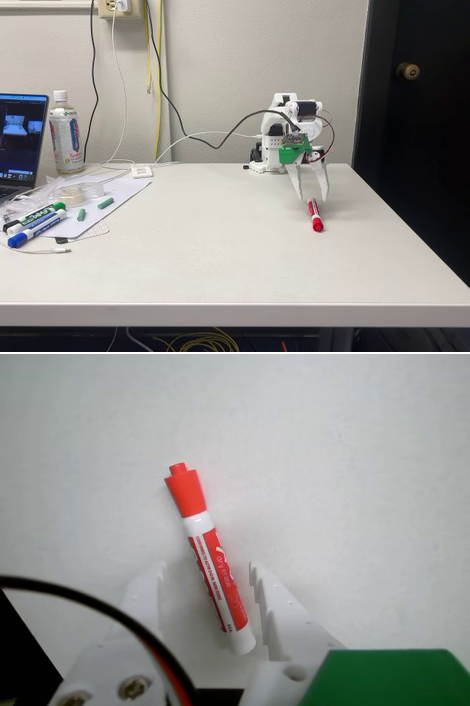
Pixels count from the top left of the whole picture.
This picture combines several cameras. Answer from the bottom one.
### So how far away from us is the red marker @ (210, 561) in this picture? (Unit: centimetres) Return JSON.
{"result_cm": 14.6}

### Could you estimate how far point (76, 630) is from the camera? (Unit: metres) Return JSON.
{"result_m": 0.191}

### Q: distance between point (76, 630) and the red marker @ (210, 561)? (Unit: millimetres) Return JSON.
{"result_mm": 127}

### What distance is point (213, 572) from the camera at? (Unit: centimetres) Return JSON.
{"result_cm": 14.7}

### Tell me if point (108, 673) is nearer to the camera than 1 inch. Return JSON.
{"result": false}

